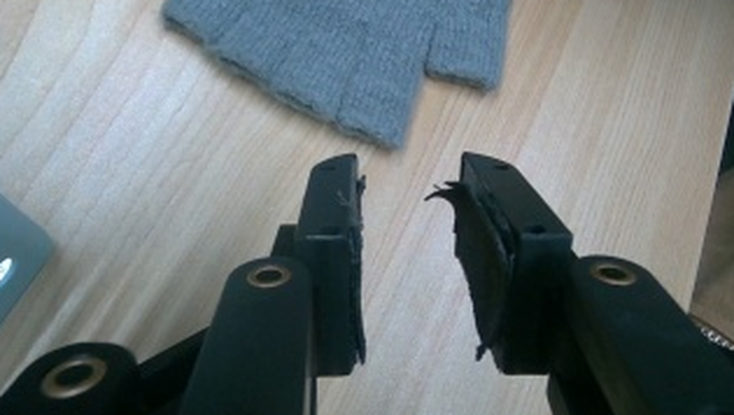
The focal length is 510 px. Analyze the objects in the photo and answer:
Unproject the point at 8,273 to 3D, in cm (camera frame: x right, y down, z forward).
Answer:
(-8.9, 1.6, 12.6)

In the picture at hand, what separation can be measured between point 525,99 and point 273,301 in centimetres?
15.8

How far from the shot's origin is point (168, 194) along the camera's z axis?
6.18 inches

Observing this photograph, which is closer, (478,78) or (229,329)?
(229,329)

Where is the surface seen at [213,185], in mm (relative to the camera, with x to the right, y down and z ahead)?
(-49, -7, 161)

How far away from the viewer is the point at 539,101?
0.651 ft

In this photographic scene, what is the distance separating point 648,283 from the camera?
7.2 cm

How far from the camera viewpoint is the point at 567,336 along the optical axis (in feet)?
0.25

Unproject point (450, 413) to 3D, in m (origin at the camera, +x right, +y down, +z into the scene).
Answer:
(0.026, 0.064, 0.156)

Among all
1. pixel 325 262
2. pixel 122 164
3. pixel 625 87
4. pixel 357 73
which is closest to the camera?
pixel 325 262

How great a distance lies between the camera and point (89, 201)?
15.1 cm

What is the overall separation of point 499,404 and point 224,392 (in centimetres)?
12.7

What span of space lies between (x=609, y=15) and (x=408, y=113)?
0.11m

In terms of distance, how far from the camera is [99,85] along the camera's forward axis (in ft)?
0.53

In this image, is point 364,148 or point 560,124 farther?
point 560,124

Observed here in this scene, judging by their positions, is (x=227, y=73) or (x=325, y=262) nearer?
(x=325, y=262)

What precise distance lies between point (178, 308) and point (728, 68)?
25.2cm

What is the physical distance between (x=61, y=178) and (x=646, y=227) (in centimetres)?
20.4

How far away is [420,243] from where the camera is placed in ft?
0.56

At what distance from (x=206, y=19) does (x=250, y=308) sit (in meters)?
0.14

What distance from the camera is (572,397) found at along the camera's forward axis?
0.07 m

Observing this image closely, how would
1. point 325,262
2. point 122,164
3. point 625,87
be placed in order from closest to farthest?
1. point 325,262
2. point 122,164
3. point 625,87

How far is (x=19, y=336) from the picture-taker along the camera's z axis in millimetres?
137
